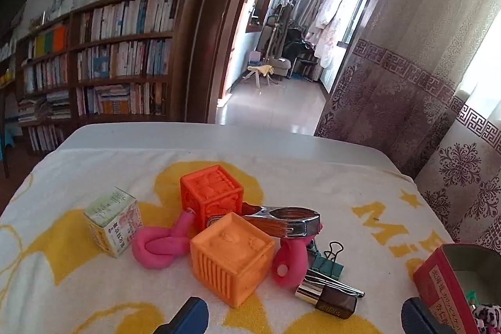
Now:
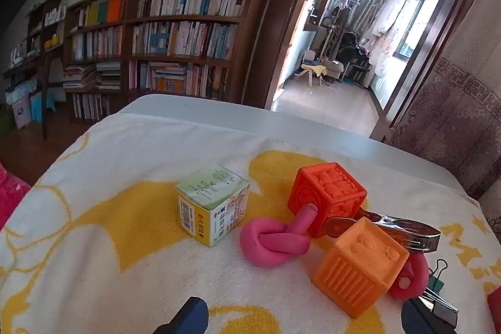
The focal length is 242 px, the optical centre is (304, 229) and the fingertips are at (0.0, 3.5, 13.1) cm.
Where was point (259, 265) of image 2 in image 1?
[149, 267]
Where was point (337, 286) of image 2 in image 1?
[210, 280]
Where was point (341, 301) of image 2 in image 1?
[219, 293]
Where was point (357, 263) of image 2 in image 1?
[211, 256]
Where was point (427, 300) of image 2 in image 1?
[317, 285]
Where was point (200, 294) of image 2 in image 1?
[106, 296]
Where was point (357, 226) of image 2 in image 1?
[222, 222]
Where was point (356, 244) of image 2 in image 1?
[215, 238]
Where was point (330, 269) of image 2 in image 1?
[200, 264]
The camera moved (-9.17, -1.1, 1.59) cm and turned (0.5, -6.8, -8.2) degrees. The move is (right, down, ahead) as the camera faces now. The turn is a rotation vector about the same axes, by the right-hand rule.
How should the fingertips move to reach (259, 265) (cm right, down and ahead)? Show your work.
Same point in image 1: (149, 267)
Lens distortion: too large to triangulate
Depth by eye ≈ 19.1 cm
Right of the camera = (x − centre x) × depth / focal length = (259 − 304) × 19.1 / 242 = -3.6 cm
Down from the camera = (y − centre y) × depth / focal length = (265 − 229) × 19.1 / 242 = 2.8 cm
From the fingertips = (right, down, depth) − fingertips = (-3.6, 2.8, 19.1) − (0.0, 3.5, 13.1) = (-3.6, -0.7, 6.0) cm
Between the fingers? no
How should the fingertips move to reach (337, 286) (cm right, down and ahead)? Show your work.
Same point in image 1: (210, 280)
Lens distortion: too large to triangulate
Depth by eye ≈ 19.1 cm
Right of the camera = (x − centre x) × depth / focal length = (337 − 304) × 19.1 / 242 = 2.6 cm
Down from the camera = (y − centre y) × depth / focal length = (286 − 229) × 19.1 / 242 = 4.5 cm
From the fingertips = (right, down, depth) − fingertips = (2.6, 4.5, 19.1) − (0.0, 3.5, 13.1) = (2.6, 1.0, 6.0) cm
Between the fingers? no
